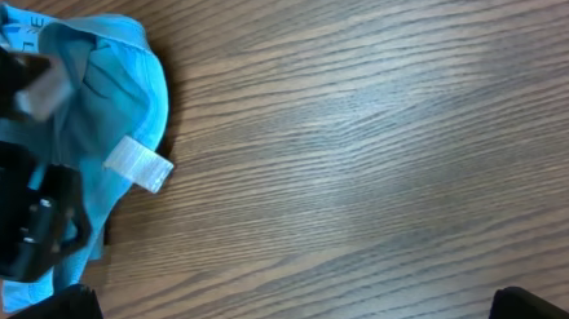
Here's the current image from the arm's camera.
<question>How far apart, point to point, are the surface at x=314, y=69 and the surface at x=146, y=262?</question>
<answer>21.1 cm</answer>
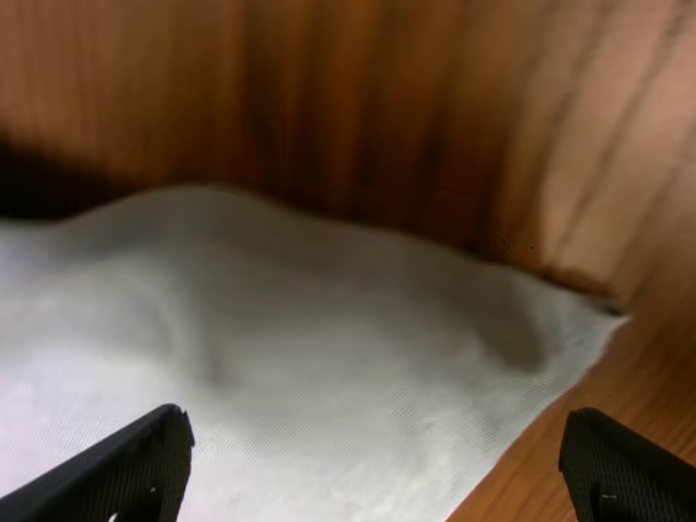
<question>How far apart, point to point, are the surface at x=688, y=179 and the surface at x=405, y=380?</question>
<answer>7.3 cm</answer>
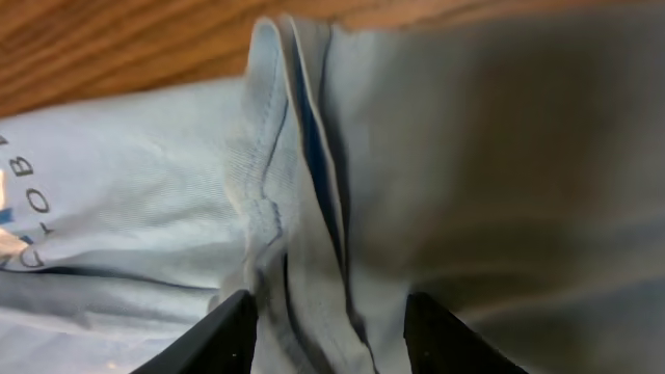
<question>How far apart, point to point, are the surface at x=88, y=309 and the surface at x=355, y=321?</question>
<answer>12.0 cm</answer>
